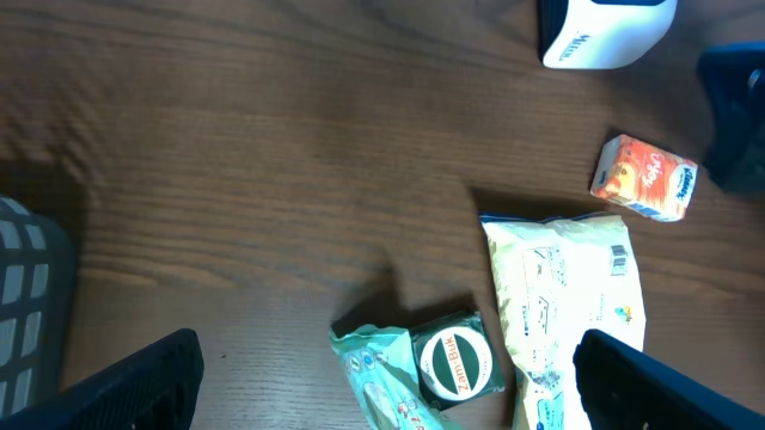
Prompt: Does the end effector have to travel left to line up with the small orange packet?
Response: No

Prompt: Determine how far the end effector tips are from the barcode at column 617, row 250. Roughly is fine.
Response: 266 millimetres

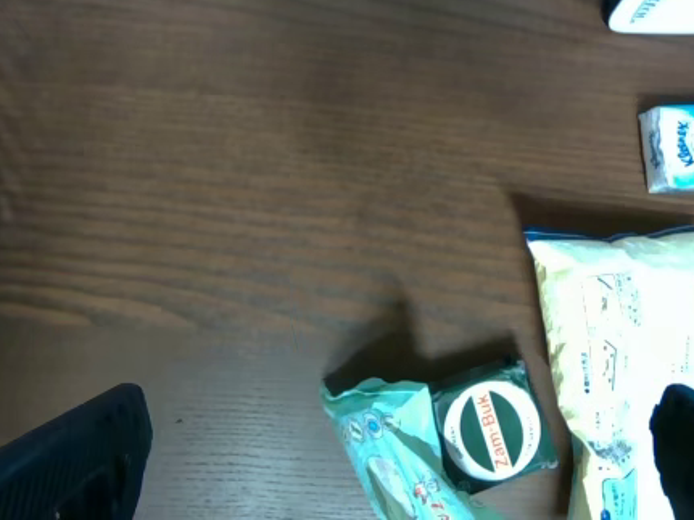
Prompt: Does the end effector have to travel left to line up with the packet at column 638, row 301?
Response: No

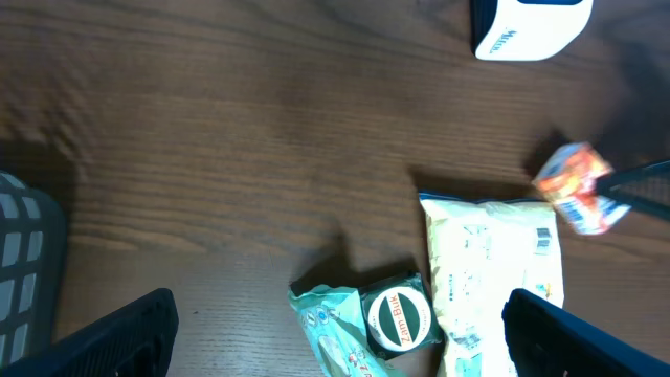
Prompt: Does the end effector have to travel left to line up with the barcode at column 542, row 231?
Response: No

